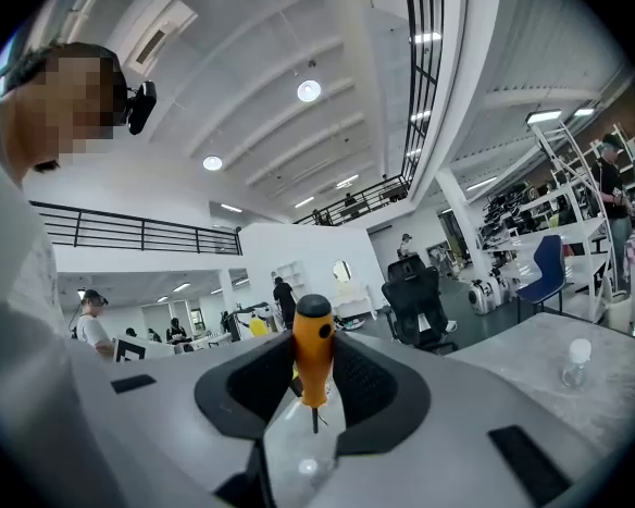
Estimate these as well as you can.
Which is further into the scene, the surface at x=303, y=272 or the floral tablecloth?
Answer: not in the image
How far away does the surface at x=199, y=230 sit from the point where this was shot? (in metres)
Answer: 4.12 metres
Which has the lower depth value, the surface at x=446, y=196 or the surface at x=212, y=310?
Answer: the surface at x=446, y=196
